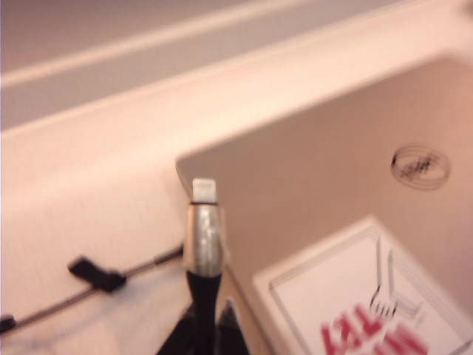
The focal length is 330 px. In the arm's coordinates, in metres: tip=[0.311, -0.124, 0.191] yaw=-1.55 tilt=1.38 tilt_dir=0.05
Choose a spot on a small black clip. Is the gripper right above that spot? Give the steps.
Small black clip: at (96, 275)
Where the gripper would land: below the image
Offset right in the image ≈ -0.104 m
Offset up in the image ≈ 0.084 m
Image right, in the arm's axes = (cos(yaw), sin(yaw)) = (cos(-1.55), sin(-1.55)) = (0.021, -1.000)
Image up, in the arm's axes = (-sin(yaw), cos(yaw)) = (1.000, 0.021)
Move = offset right × image right + offset up × image up = -0.104 × (0.021, -1.000) + 0.084 × (1.000, 0.021) = (0.082, 0.106) m
Goal = tip + move = (0.311, -0.124) + (0.082, 0.106) = (0.393, -0.018) m
Distance to move = √(0.082² + 0.106²) = 0.134 m
Lined up (within 0.02 m)? 0.134 ≥ 0.02, so no
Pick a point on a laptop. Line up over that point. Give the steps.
Laptop: at (332, 199)
Where the gripper would land: below the image
Offset right in the image ≈ 0.064 m
Offset up in the image ≈ 0.128 m
Image right, in the arm's axes = (cos(yaw), sin(yaw)) = (cos(-1.55), sin(-1.55)) = (0.021, -1.000)
Image up, in the arm's axes = (-sin(yaw), cos(yaw)) = (1.000, 0.021)
Move = offset right × image right + offset up × image up = 0.064 × (0.021, -1.000) + 0.128 × (1.000, 0.021) = (0.129, -0.061) m
Goal = tip + move = (0.311, -0.124) + (0.129, -0.061) = (0.440, -0.185) m
Distance to move = √(0.129² + (-0.061)²) = 0.143 m
Lined up before the move (within 0.02 m)? 0.143 ≥ 0.02, so no
